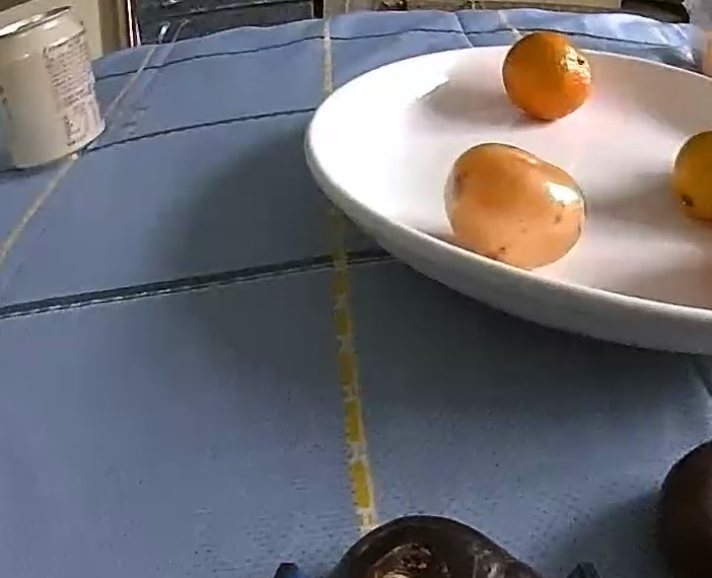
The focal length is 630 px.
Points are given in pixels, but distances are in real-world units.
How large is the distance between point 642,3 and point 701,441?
4.596 ft

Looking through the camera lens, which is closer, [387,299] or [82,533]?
[82,533]

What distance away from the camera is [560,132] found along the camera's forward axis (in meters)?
0.301

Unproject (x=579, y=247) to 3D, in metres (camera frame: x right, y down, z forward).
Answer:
(0.079, -0.017, 0.215)

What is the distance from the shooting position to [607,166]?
10.66 inches

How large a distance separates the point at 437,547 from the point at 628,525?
0.056m

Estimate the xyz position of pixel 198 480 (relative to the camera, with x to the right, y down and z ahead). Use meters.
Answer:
(-0.042, 0.048, 0.153)

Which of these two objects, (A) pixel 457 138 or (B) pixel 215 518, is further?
(A) pixel 457 138

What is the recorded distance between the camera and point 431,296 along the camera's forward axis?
0.673 ft

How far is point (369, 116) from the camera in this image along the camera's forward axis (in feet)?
0.908

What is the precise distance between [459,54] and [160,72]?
0.262 meters

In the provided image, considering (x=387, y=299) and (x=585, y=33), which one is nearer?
(x=387, y=299)

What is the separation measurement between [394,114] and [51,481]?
21.6 centimetres

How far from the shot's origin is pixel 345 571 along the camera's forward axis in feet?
0.355

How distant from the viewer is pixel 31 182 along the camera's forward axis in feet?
1.073

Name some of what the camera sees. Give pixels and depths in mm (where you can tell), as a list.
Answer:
- white oval plate [397, 217]
- white can [42, 87]: 315 mm

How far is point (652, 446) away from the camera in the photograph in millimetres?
149

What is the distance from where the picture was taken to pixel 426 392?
6.74 inches
